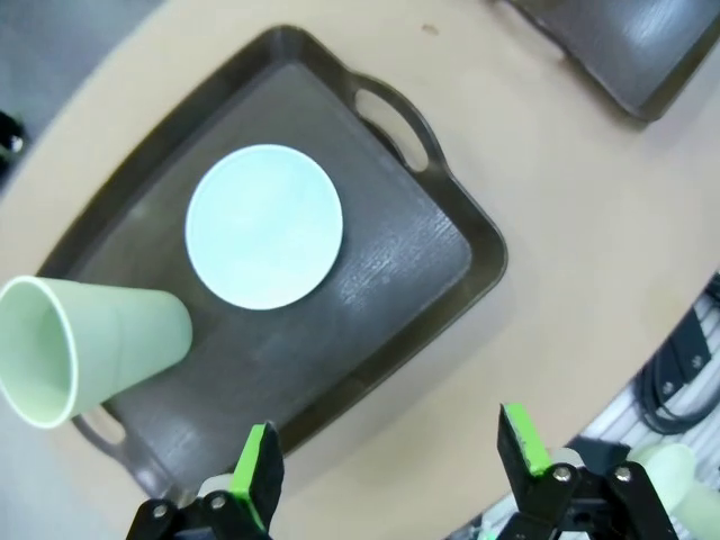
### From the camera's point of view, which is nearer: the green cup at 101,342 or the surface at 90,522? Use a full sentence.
Weighing the green cup at 101,342 against the surface at 90,522 for camera distance, the nearer is the green cup at 101,342.

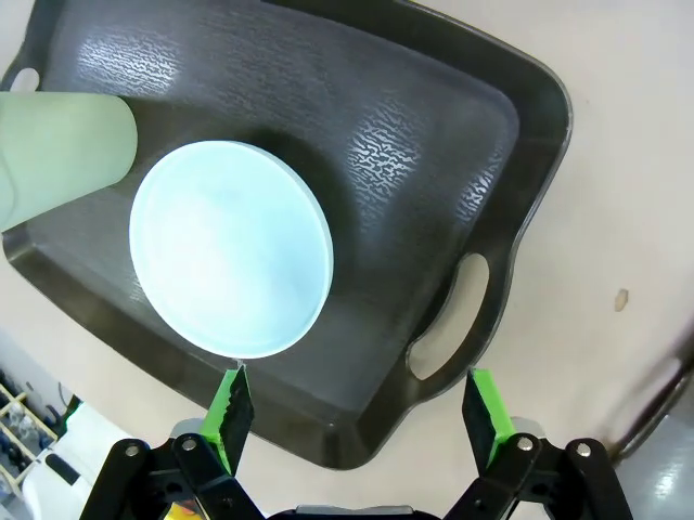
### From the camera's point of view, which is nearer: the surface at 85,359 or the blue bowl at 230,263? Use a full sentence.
Weighing the surface at 85,359 against the blue bowl at 230,263 for camera distance, the nearer is the blue bowl at 230,263.

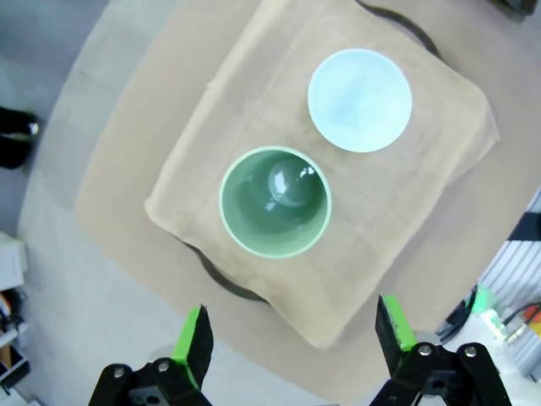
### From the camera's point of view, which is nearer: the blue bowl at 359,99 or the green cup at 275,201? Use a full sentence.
Weighing the blue bowl at 359,99 against the green cup at 275,201 for camera distance, the nearer is the blue bowl.

